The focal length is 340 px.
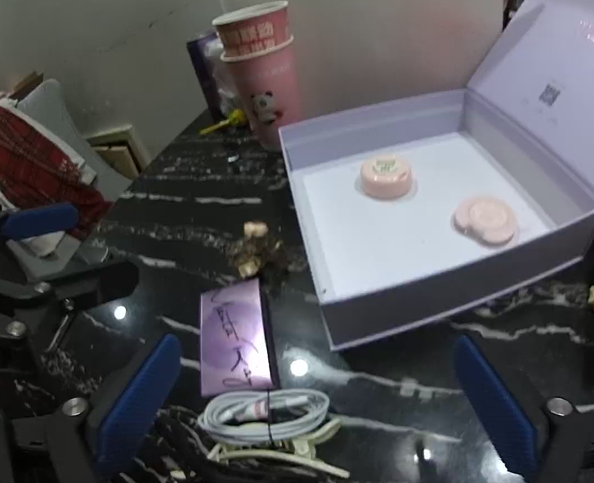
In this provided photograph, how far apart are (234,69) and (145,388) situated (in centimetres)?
34.9

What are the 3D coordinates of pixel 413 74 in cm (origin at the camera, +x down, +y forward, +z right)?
(-19.4, 35.1, 13.3)

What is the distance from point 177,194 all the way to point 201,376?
10.22 inches

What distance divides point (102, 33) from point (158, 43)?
215mm

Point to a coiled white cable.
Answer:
[262,412]

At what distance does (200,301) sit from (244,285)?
50mm

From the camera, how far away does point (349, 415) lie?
0.196 metres

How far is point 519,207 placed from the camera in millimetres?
269

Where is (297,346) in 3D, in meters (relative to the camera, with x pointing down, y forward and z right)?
(0.075, 0.239, -0.001)

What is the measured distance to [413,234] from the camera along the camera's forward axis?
281 mm

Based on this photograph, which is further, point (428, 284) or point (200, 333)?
point (200, 333)

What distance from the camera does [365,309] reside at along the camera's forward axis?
201 millimetres

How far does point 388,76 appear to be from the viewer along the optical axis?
363mm

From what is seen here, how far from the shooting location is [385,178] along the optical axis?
0.304 m

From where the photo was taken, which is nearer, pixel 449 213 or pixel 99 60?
pixel 449 213

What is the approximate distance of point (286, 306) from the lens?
26.5 cm

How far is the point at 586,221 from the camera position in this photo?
0.181 m
